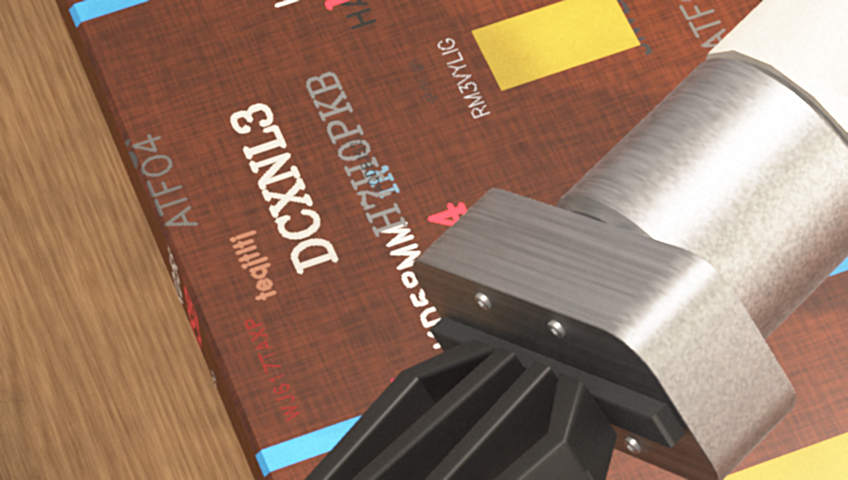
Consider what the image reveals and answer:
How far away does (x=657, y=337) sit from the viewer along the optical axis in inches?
31.56

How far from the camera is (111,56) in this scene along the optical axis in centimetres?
109.9

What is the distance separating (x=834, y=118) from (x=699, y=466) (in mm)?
100

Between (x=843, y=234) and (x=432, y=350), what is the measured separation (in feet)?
0.676

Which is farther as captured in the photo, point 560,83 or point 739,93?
point 560,83

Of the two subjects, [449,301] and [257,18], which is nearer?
[449,301]

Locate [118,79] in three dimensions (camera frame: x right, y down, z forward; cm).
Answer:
(-10.3, -5.4, 109.3)

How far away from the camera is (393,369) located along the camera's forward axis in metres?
1.025

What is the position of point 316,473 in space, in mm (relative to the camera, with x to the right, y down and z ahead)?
(-28, 61, 855)

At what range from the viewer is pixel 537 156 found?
3.511ft

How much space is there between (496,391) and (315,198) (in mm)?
226

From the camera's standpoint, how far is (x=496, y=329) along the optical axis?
0.867 metres

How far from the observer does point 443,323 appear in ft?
2.920

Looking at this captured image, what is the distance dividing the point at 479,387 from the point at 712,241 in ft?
0.235

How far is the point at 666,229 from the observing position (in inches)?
32.86

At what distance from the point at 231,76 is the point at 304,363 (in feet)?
0.385

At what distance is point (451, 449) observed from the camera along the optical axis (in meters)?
0.848

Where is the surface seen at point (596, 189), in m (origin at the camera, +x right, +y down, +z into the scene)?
(0.045, -0.013, 0.849)

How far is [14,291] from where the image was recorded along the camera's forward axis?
1965 mm

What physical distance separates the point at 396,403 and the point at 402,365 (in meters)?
0.163
